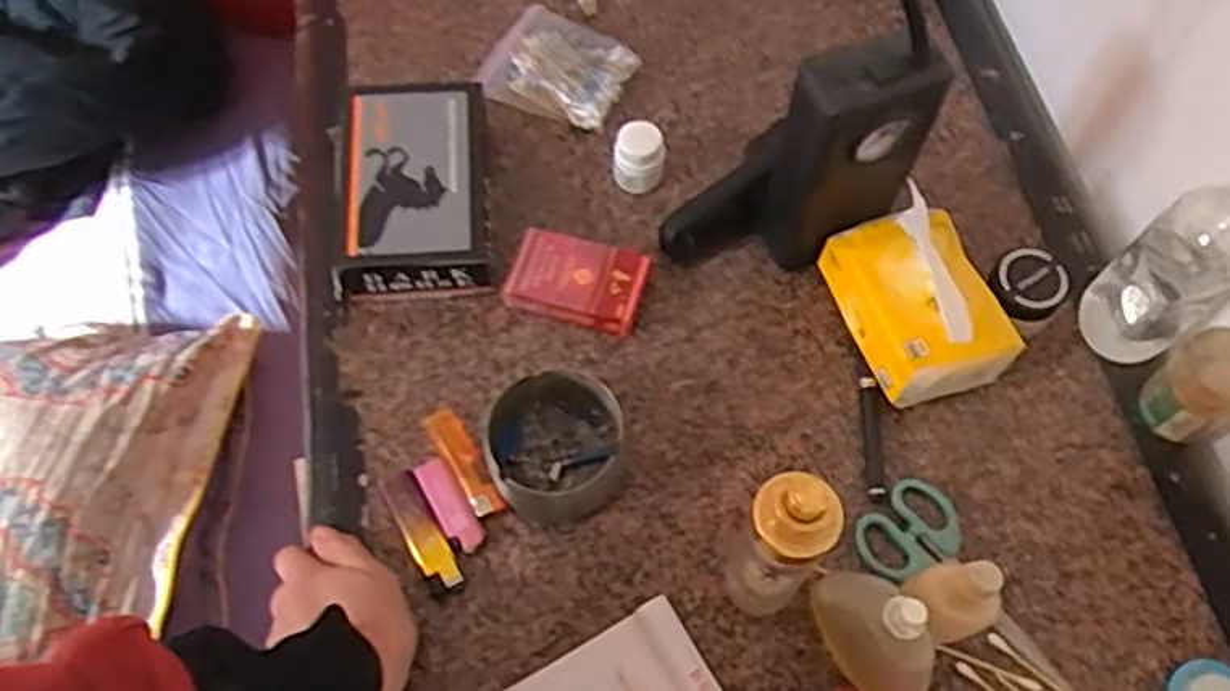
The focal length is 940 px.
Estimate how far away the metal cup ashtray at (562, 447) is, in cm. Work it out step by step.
Edges: (553, 369), (553, 525)
Physical size ≈ 9.9 cm
Size in the image = 525 - 369 = 156 px
Depth = focal length * physical size / size in the image = 940 * 9.9 / 156 = 59.7 cm
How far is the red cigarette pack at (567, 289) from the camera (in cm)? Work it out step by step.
Edges: (513, 262), (641, 297)
Physical size ≈ 9.3 cm
Size in the image = sqrt((641 - 513)^2 + (297 - 262)^2) = 133 px
Depth = focal length * physical size / size in the image = 940 * 9.3 / 133 = 65.7 cm
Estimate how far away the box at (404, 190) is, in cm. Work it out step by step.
Edges: (414, 83), (414, 295)
Physical size ≈ 15.3 cm
Size in the image = 295 - 83 = 212 px
Depth = focal length * physical size / size in the image = 940 * 15.3 / 212 = 67.8 cm
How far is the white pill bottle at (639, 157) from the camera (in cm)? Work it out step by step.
Edges: (639, 120), (639, 195)
Physical size ≈ 5.6 cm
Size in the image = 195 - 120 = 75 px
Depth = focal length * physical size / size in the image = 940 * 5.6 / 75 = 70.2 cm
